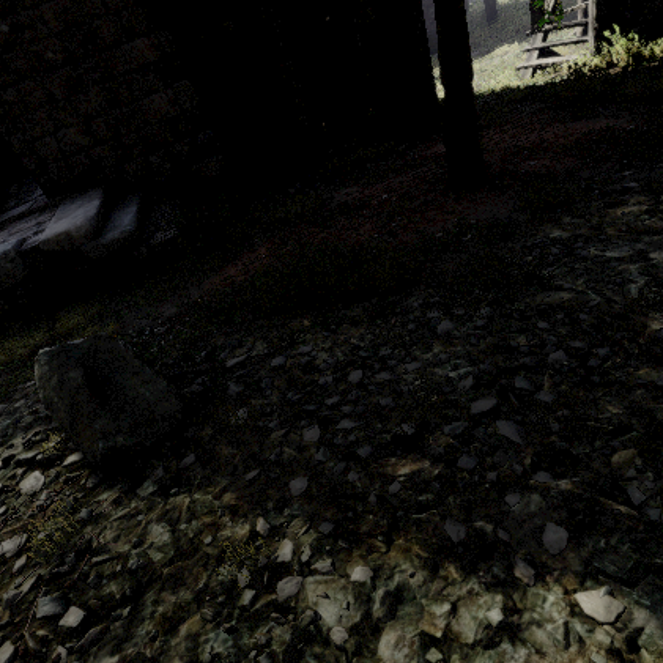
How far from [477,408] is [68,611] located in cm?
272

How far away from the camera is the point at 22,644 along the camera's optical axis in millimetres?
2702

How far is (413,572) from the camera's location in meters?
2.40

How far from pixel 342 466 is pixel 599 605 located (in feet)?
5.16

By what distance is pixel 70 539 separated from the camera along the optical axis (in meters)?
3.33

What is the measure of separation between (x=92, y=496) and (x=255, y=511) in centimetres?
141

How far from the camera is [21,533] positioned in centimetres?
351

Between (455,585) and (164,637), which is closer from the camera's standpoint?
(455,585)

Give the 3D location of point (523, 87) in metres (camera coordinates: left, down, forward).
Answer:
(-4.55, -5.67, 12.15)

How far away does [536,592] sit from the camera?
2173mm

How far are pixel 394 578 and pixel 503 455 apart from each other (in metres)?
0.97

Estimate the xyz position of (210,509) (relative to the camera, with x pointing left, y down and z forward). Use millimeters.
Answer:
(775, 1162, 3196)

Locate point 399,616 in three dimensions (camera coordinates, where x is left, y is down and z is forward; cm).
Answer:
(-32, 134, 225)

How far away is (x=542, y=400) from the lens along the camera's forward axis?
3.15 m

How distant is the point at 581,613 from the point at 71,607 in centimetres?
268

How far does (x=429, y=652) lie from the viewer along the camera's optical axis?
2078 mm

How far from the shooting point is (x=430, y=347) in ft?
13.4

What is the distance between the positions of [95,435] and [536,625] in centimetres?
313

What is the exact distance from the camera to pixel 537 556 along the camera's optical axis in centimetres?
232
